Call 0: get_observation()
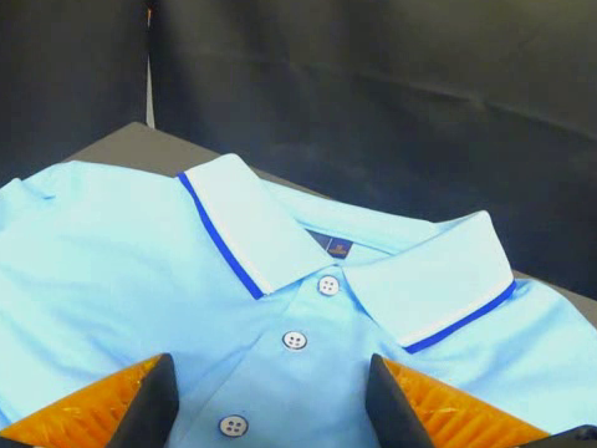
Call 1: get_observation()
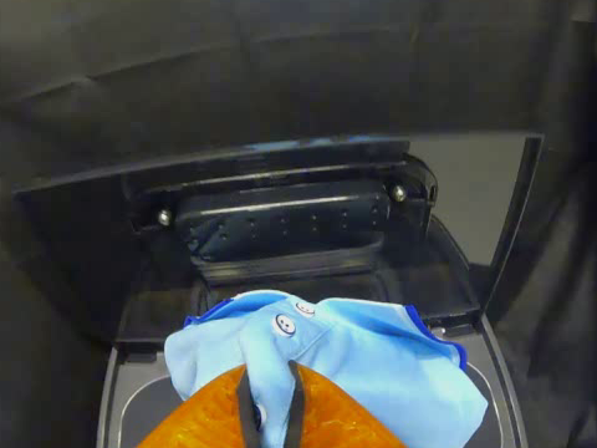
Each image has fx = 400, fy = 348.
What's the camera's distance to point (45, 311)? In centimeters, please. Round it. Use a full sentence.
From where the picture was taken, point (45, 311) is about 31 centimetres away.
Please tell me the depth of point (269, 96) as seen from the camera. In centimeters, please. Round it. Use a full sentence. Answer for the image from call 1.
From where the picture was taken, point (269, 96) is about 67 centimetres away.
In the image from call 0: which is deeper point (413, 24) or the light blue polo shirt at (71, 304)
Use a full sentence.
Comparing the light blue polo shirt at (71, 304) and point (413, 24), the more distant object is point (413, 24).
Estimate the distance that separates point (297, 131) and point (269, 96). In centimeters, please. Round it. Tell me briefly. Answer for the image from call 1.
The 3D distance between point (297, 131) and point (269, 96) comes to 9 centimetres.
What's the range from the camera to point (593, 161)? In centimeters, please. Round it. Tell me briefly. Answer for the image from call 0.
The z-distance from the camera to point (593, 161) is 54 centimetres.
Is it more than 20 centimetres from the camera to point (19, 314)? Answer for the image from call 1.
Yes.
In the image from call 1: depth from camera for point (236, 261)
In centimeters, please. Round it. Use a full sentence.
The estimated depth of point (236, 261) from the camera is 30 centimetres.
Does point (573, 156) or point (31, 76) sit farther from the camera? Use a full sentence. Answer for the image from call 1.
Of point (573, 156) and point (31, 76), the one with the larger depth is point (573, 156).
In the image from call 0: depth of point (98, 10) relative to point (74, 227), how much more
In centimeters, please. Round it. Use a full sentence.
Point (98, 10) sits deeper in the scene than point (74, 227), by 34 centimetres.
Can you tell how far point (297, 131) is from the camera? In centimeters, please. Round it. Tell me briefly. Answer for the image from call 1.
Looking through the camera, point (297, 131) is about 72 centimetres away.
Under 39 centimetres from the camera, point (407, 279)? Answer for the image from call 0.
Yes.
